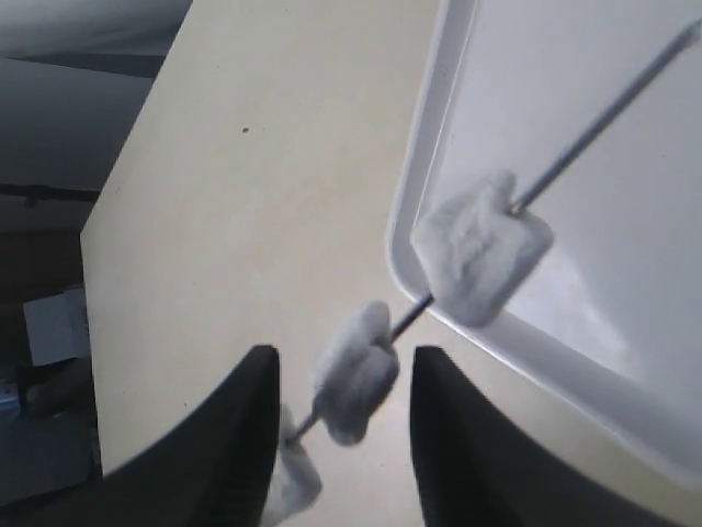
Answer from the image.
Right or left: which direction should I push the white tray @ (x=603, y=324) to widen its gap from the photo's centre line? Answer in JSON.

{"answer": "right"}

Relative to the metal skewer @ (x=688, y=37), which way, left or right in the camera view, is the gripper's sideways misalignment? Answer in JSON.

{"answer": "left"}

